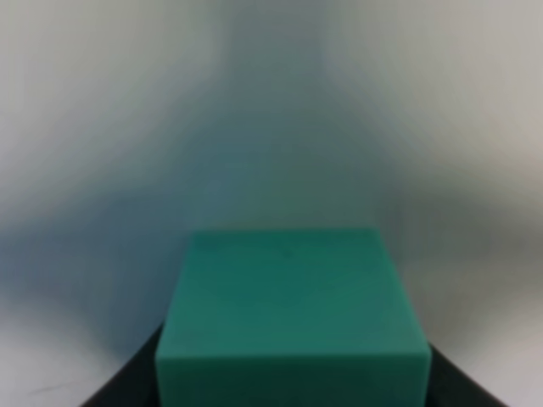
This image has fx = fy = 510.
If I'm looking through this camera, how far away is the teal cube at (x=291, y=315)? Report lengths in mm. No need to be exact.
83 millimetres

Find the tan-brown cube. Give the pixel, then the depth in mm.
tan-brown cube not found

